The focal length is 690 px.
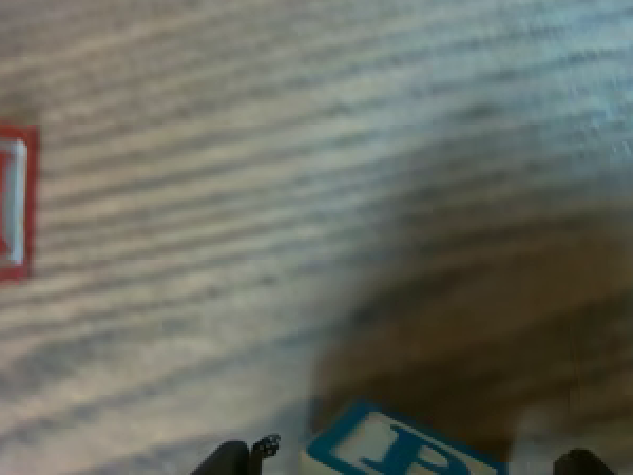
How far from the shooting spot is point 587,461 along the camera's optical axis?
0.08 meters

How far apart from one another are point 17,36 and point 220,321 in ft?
0.23

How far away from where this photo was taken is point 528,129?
111 mm

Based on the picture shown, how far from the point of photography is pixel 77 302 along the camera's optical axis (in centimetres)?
14.0

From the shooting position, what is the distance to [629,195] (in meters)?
0.11

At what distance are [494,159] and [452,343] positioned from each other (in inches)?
1.27

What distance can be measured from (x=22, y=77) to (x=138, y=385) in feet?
0.21

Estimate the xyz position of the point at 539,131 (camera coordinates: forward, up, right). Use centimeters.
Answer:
(11.1, 1.8, 3.7)

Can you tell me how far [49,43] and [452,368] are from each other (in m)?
0.10

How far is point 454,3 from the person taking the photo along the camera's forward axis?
0.377 feet

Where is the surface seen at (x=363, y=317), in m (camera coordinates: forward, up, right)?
(0.121, -0.014, 0.009)

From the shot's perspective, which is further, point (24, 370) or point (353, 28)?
point (24, 370)

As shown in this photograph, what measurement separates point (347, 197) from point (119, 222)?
0.147ft

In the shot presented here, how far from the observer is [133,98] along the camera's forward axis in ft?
0.44

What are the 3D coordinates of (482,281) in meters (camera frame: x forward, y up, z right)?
(0.114, -0.008, 0.028)

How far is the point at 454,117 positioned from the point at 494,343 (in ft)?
0.13

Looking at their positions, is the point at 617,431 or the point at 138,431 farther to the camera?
the point at 138,431

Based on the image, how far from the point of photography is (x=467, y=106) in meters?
0.12

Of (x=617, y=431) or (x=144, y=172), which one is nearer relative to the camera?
(x=617, y=431)

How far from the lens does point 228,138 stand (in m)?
0.13

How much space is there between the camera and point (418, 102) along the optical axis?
0.12 m
